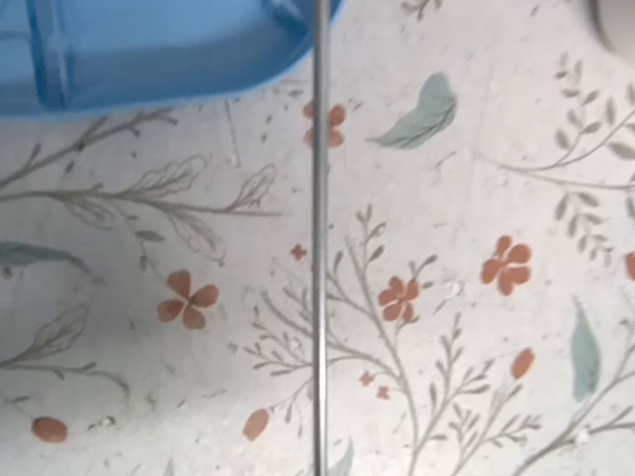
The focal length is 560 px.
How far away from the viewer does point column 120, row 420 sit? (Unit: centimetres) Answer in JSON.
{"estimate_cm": 13.6}

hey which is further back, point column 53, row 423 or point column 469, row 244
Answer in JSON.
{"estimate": "point column 469, row 244"}

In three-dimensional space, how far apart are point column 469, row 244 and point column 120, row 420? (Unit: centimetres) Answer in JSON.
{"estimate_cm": 10.4}

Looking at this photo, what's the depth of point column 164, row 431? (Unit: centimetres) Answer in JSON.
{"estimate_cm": 13.9}

